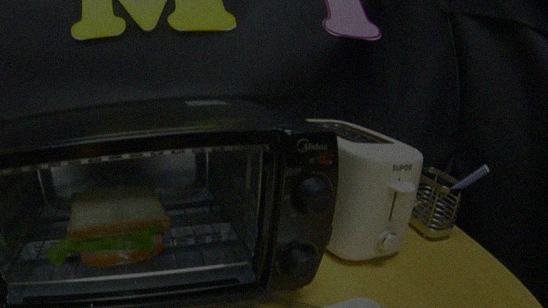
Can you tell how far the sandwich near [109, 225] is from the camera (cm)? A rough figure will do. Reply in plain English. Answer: The distance between the lens and the sandwich near [109, 225] is 26 cm.
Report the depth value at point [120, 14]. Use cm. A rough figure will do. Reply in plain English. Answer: Point [120, 14] appears at a camera distance of 57 cm.
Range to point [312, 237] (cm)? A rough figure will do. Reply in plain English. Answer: From the lens, point [312, 237] is about 28 cm away.
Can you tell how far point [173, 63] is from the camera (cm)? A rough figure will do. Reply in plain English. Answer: From the viewpoint of this photo, point [173, 63] is 63 cm away.
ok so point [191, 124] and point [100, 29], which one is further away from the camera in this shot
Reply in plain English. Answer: Of the pair point [191, 124] and point [100, 29], the one farther out is point [100, 29].
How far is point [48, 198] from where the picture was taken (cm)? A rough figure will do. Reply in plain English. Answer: The camera is separated from point [48, 198] by 35 cm.
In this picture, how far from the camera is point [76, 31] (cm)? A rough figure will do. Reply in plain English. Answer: Point [76, 31] appears at a camera distance of 53 cm.
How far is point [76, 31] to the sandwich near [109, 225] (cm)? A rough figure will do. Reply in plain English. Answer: The distance separating point [76, 31] and the sandwich near [109, 225] is roughly 51 cm.
